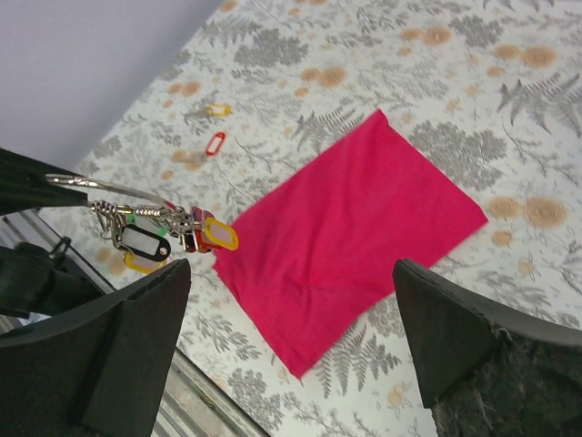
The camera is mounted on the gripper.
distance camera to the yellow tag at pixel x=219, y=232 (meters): 0.31
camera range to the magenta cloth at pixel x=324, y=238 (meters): 0.44
